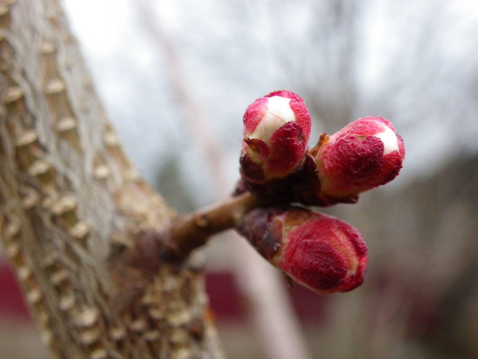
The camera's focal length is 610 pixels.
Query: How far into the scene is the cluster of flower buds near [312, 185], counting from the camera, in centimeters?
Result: approximately 4.6 centimeters
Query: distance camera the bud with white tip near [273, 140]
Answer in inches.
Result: approximately 1.6 inches
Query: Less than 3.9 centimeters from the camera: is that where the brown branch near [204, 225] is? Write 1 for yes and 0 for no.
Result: 0
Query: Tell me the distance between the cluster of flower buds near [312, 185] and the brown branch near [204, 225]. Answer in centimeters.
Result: approximately 1.3 centimeters
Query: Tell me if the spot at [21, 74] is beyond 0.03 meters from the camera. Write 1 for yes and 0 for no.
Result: 1
